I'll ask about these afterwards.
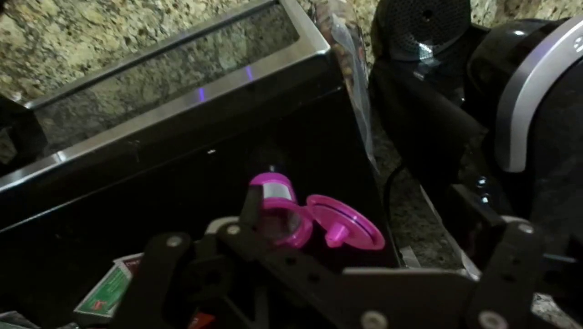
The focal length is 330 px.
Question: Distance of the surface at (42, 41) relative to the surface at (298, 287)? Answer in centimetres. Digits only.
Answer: 52.8

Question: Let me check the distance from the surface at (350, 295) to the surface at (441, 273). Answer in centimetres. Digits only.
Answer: 3.7

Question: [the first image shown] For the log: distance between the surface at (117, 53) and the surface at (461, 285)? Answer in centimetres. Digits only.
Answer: 50.7

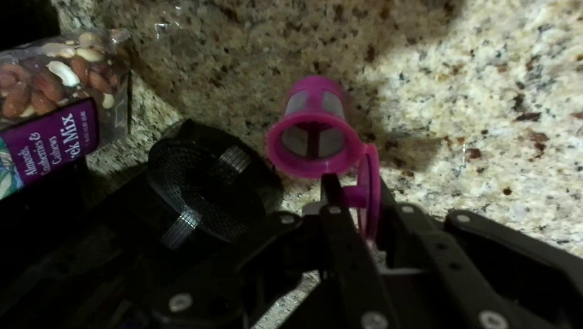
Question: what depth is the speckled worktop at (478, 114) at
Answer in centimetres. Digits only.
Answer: 18.2

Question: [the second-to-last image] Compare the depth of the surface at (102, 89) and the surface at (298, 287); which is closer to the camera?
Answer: surface at (298, 287)

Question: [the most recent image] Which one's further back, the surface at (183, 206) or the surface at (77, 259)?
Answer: surface at (183, 206)

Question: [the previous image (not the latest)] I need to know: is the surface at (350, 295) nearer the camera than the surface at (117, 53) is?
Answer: yes

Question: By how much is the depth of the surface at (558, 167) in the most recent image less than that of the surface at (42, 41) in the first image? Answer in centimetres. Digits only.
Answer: 26.1

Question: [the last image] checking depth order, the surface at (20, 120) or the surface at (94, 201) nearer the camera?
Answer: surface at (20, 120)

